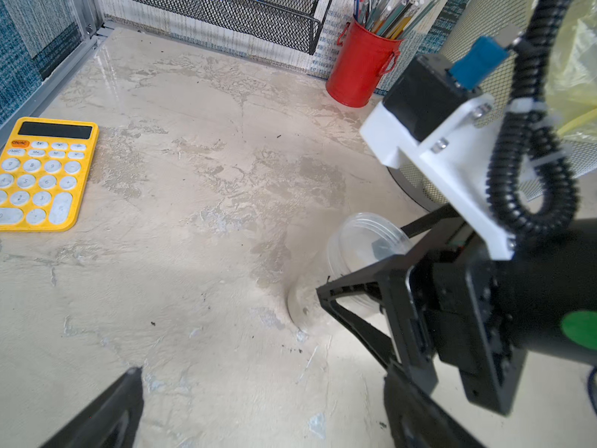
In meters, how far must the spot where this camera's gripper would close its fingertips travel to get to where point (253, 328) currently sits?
0.161

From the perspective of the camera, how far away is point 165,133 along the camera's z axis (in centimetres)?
31.0

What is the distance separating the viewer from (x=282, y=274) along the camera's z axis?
27.8 centimetres

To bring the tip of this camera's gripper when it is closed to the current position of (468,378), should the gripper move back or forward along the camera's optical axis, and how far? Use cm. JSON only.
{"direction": "forward", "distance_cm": 3.1}

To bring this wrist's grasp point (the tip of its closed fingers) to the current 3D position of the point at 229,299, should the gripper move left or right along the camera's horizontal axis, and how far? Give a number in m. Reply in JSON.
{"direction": "left", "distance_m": 0.059}

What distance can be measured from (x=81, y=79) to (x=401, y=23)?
0.481 m

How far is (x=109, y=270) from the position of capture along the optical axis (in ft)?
0.733

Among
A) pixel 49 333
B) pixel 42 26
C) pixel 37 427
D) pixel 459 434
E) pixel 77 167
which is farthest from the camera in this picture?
pixel 42 26

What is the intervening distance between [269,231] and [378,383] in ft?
0.593

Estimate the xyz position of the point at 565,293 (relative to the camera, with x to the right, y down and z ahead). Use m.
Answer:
(0.099, 0.024, 0.109)

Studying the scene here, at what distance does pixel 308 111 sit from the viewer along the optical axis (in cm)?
41.7

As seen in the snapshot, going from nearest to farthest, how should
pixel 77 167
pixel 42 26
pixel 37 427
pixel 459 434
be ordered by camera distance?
1. pixel 459 434
2. pixel 37 427
3. pixel 77 167
4. pixel 42 26

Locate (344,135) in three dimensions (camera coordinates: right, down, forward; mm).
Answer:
(72, -135, 415)

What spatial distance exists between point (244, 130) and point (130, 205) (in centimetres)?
18.0

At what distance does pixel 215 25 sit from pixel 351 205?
411 millimetres

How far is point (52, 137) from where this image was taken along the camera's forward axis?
0.249 m

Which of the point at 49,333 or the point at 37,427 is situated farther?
the point at 49,333

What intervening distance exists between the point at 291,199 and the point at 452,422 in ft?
0.888

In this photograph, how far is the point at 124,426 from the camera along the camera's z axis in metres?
0.073

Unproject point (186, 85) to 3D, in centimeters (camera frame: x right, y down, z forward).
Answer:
(-17.4, -20.0, 36.3)

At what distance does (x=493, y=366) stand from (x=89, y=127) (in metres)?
0.398

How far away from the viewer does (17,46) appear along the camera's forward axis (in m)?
0.304

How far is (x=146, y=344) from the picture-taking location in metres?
0.210

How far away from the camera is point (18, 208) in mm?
215

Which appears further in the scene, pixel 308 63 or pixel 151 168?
pixel 308 63

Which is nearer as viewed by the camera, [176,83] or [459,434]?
[459,434]

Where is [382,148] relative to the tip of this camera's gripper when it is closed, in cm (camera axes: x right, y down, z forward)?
(5.1, -8.2, 2.9)
